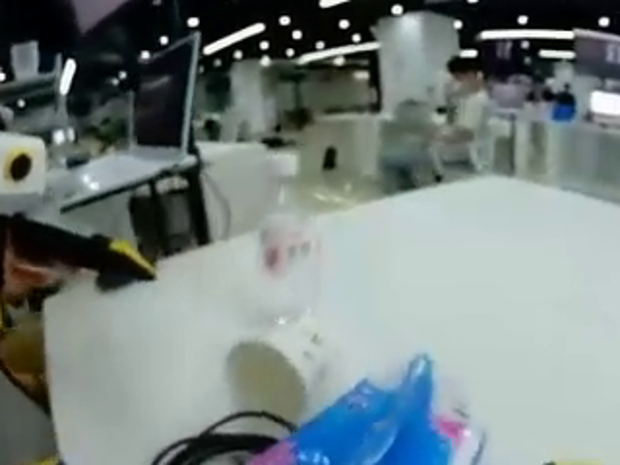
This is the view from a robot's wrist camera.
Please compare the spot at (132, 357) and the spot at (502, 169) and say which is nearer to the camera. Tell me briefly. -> Going with the spot at (132, 357).
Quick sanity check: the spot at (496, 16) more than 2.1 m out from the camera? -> yes
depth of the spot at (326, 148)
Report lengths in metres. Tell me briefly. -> About 5.07 m from the camera.
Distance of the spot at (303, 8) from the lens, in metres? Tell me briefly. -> 4.96 m from the camera.
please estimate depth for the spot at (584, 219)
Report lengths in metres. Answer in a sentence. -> It's about 0.73 m away.
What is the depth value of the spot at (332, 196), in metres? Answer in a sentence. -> I'd say 4.14 m.
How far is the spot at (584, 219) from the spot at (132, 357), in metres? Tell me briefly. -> Around 0.85 m.
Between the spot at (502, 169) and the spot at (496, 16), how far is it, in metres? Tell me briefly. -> Around 2.94 m.
